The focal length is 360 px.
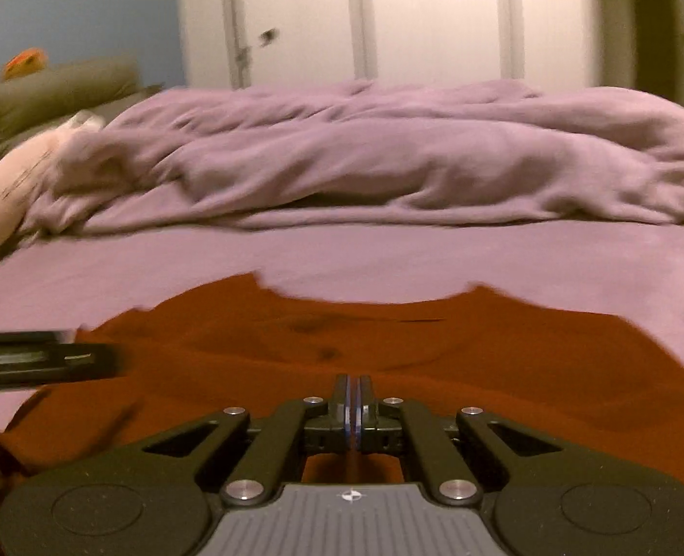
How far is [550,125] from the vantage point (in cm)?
43.6

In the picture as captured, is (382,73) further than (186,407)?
Yes

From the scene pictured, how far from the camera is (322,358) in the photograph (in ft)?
0.708

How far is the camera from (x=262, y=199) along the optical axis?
451 mm

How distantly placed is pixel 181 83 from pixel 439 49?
5.493 feet

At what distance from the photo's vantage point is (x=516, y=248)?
0.334 metres

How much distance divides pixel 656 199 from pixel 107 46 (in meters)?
2.343

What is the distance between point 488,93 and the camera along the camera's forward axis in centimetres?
89.7

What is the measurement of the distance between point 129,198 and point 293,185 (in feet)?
1.046

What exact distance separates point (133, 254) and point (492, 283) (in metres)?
0.429

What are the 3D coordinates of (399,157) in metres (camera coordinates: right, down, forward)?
(0.066, -0.141, 0.404)

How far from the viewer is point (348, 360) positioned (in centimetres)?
21.3

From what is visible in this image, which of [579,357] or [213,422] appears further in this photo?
[579,357]

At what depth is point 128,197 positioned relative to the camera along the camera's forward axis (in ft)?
1.775

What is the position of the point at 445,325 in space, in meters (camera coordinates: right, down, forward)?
(0.068, 0.031, 0.231)

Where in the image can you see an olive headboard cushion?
(46, 92)

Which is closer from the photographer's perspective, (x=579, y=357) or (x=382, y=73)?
(x=579, y=357)

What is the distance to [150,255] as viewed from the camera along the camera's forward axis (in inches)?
16.36
